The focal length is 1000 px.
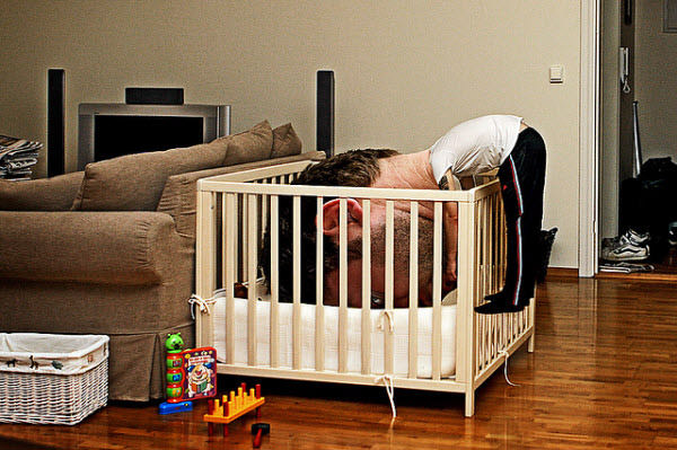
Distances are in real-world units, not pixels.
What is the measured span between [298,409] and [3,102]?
4421mm

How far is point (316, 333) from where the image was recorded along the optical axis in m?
3.19

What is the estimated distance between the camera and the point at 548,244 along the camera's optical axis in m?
5.38

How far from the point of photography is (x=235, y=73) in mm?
6176

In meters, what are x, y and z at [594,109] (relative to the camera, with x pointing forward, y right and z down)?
(5.46, 1.39, -0.62)

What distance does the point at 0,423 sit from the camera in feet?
9.82

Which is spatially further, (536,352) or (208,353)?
(536,352)

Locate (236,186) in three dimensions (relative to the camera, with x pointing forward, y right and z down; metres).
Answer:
(3.27, -0.33, -0.12)

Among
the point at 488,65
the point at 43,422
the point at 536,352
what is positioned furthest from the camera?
the point at 488,65

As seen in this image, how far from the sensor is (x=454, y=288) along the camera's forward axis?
3.26m

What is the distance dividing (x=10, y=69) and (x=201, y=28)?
4.73 ft

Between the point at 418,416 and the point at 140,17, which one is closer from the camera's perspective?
the point at 418,416

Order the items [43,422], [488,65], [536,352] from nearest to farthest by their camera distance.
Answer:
[43,422], [536,352], [488,65]

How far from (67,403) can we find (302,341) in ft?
2.47

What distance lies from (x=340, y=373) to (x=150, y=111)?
113 inches

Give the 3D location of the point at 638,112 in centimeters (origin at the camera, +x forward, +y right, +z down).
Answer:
(820, 245, -92)

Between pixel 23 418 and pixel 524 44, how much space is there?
3600 millimetres

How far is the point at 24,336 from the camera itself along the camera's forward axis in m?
3.13

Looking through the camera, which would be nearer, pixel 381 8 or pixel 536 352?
pixel 536 352

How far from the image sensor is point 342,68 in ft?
19.4

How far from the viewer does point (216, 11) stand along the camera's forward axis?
6.19 m

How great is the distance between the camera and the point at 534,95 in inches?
219

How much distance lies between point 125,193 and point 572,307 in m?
2.39
